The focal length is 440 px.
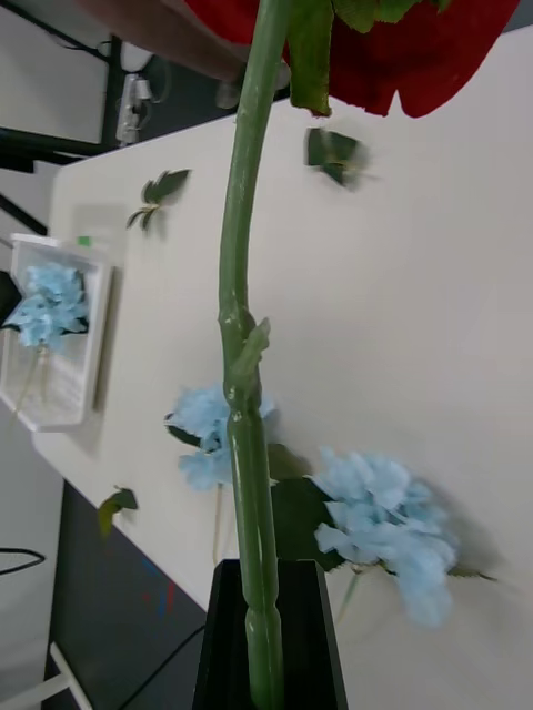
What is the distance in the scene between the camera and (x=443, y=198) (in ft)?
1.350

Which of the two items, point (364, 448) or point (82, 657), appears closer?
point (364, 448)

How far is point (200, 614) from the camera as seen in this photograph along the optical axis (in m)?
1.859

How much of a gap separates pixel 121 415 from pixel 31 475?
2.210m

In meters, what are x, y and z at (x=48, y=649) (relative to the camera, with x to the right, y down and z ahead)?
(-1.470, 2.030, 2.983)

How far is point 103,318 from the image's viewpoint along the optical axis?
0.850m

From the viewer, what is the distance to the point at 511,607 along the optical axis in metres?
0.364

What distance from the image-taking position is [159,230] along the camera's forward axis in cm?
75.4

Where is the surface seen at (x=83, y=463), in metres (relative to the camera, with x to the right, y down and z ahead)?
(-0.383, 0.231, 0.941)

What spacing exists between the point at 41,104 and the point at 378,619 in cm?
278.2

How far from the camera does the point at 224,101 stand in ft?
5.630

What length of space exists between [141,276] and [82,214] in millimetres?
315

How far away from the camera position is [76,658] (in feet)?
8.842

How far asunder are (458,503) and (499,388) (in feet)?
0.366

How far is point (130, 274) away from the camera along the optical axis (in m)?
0.821

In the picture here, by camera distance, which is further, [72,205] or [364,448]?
[72,205]

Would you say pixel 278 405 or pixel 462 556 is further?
pixel 278 405
